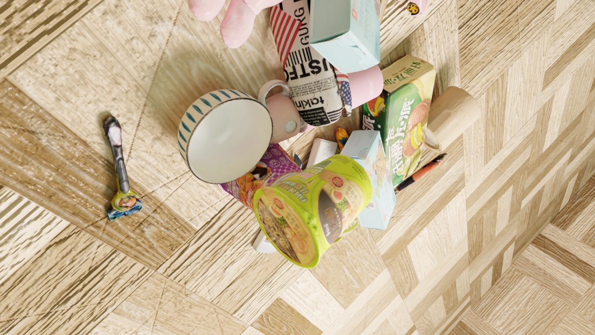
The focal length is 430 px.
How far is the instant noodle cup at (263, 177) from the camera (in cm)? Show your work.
Edges: (234, 198), (288, 154)
Actual span ≈ 9.7 cm
Span in pixels = √((288 - 234)² + (198 - 154)²) = 70 px
Depth = focal length · actual span / span in pixels = 430 · 9.7 / 70 = 59.6 cm
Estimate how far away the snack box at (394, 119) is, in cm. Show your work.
Edges: (416, 57), (393, 185)
Actual span ≈ 23.4 cm
Span in pixels = √((416 - 393)² + (185 - 57)²) = 130 px
Depth = focal length · actual span / span in pixels = 430 · 23.4 / 130 = 77.4 cm
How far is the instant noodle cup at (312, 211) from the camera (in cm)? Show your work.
Edges: (353, 159), (275, 247)
Actual span ≈ 14.7 cm
Span in pixels = √((353 - 275)² + (247 - 159)²) = 118 px
Depth = focal length · actual span / span in pixels = 430 · 14.7 / 118 = 53.6 cm
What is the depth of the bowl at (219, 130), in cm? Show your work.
Edges: (177, 136), (272, 136)
Actual span ≈ 11.5 cm
Span in pixels = 272 - 177 = 95 px
Depth = focal length · actual span / span in pixels = 430 · 11.5 / 95 = 52.1 cm
